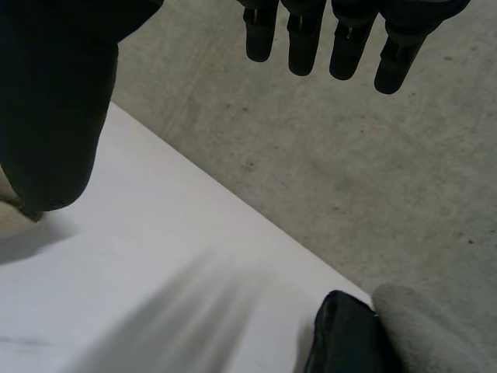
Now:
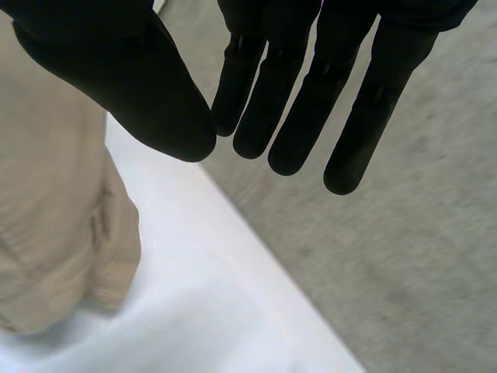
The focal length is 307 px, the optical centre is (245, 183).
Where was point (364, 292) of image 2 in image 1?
[313, 190]
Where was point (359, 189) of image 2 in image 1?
[289, 87]
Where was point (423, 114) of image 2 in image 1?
out of view
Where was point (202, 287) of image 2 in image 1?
[144, 203]
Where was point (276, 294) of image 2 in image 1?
[229, 210]
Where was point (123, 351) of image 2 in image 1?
[56, 263]
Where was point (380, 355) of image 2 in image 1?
[338, 245]
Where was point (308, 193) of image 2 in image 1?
[240, 105]
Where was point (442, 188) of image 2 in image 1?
[365, 67]
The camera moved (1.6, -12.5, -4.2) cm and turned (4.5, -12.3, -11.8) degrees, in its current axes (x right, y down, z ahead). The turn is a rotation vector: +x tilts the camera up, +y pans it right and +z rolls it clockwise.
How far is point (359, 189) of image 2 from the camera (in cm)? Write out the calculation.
Match in image 1: (289, 87)
Lens distortion: small
With the camera's turn undone = (289, 87) rotated by (-4.5, 12.3, 11.8) degrees = (375, 126)
Disparity in y = 126 - 189 = -63 px
Pixels from centre = 126 - 183 = -57 px
Depth = (focal length × move down - pixels from centre × move ahead) / disparity = (307 × (-12.5) - (-57) × (-4.2)) / (-63) = (-3837.5 - 239.4) / (-63) = -4076.9 / (-63) = 64.7 cm
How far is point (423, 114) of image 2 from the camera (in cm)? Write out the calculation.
Match in image 1: out of view, so can't triangulate
Estimated depth ≈ 58.6 cm
